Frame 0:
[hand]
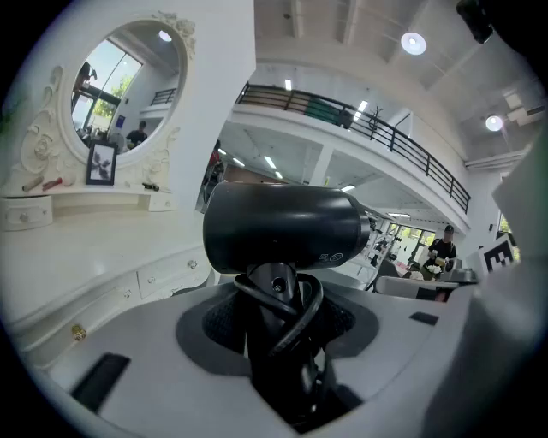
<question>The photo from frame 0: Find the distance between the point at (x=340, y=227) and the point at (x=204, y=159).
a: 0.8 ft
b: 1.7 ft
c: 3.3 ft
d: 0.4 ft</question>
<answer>c</answer>
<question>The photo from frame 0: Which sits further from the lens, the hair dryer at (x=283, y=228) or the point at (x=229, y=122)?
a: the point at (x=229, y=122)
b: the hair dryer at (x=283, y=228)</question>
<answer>a</answer>
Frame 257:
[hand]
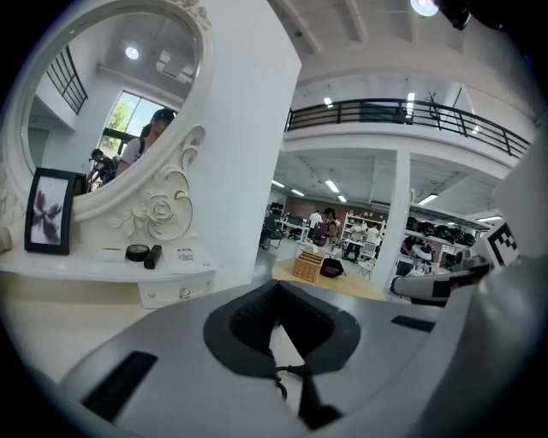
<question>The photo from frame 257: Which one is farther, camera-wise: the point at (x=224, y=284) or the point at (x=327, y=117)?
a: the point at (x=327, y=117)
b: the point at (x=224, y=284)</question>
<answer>a</answer>
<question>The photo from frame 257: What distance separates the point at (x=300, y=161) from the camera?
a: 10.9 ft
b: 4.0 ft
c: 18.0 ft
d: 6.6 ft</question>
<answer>a</answer>
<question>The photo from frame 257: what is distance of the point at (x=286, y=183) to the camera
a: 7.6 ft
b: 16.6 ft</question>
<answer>b</answer>
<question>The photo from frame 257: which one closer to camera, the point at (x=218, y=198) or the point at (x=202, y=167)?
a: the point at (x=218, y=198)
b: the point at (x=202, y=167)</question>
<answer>b</answer>
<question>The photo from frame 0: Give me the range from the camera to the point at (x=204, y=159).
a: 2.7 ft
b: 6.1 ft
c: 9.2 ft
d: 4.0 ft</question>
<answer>a</answer>
